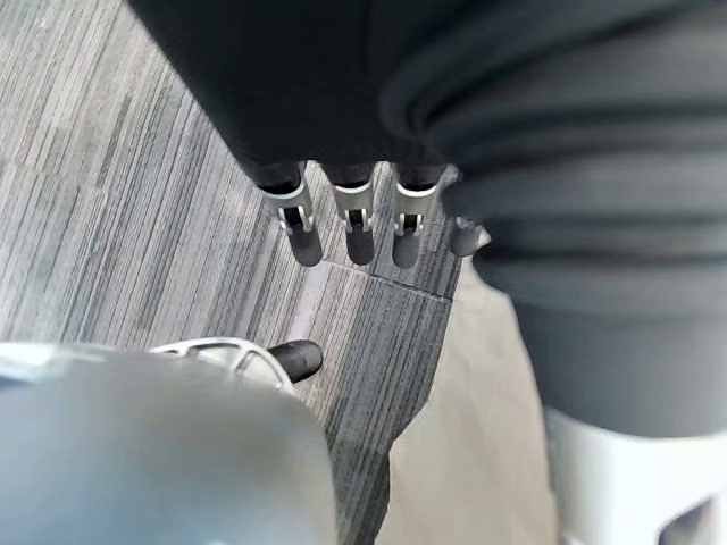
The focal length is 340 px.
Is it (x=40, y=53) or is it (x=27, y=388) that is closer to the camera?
(x=27, y=388)

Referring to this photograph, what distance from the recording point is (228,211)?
0.54 meters

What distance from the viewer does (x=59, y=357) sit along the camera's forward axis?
0.17 m

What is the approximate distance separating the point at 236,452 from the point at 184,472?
23 mm

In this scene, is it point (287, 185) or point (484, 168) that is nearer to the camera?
point (484, 168)

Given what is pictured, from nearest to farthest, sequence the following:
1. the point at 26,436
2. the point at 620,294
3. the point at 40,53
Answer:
the point at 620,294 → the point at 26,436 → the point at 40,53

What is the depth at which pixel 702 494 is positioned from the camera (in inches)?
2.61

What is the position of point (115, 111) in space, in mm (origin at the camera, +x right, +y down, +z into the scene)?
(-379, -252, 506)

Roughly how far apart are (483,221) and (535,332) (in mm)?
23

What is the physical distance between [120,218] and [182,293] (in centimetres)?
13.9

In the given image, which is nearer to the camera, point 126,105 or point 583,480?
point 583,480

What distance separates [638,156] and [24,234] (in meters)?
0.69

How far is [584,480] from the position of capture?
7.0cm

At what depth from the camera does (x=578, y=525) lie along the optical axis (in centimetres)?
7.4

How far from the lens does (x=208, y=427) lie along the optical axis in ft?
0.52

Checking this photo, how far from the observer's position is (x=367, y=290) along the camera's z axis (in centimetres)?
58.3

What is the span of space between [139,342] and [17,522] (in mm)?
484

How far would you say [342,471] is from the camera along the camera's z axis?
0.57 m

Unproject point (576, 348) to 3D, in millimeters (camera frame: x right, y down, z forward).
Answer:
(36, 11, 61)

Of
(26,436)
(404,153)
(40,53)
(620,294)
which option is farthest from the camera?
(40,53)

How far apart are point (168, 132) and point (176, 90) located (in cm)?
6.6

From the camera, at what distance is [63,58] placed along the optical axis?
0.49m

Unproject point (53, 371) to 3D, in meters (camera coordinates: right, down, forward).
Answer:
(-0.146, 0.041, 0.157)
